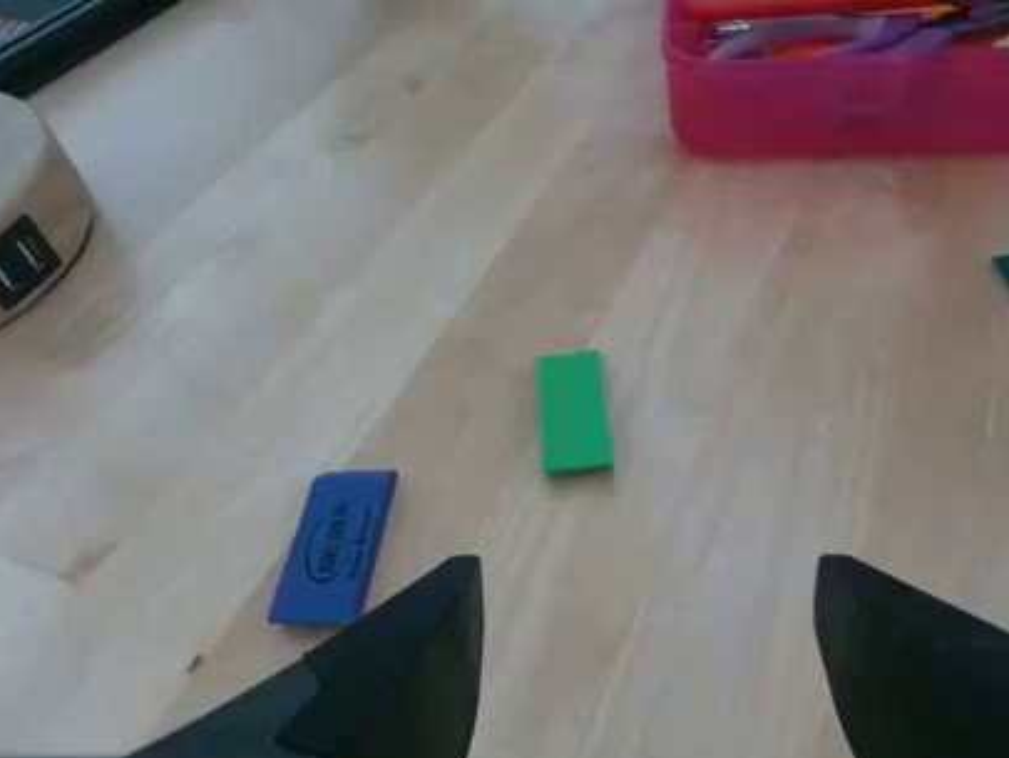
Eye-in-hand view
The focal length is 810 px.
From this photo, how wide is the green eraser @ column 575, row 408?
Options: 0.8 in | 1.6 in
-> 0.8 in
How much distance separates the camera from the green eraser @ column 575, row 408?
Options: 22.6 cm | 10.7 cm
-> 22.6 cm
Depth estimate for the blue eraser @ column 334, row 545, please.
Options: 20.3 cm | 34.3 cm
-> 20.3 cm
